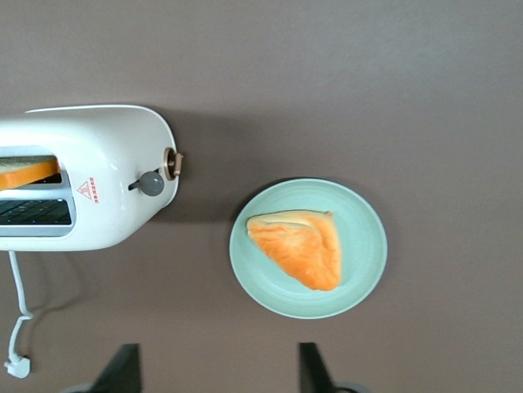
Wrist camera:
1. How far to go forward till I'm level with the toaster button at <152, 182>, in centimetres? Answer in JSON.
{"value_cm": 20.6}
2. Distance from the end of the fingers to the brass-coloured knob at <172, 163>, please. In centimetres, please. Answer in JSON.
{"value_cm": 31.9}
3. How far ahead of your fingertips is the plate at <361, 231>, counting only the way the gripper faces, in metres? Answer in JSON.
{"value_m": 0.321}
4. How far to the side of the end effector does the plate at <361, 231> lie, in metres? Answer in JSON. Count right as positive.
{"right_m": 0.157}
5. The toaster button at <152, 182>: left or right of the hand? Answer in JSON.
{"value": "left"}
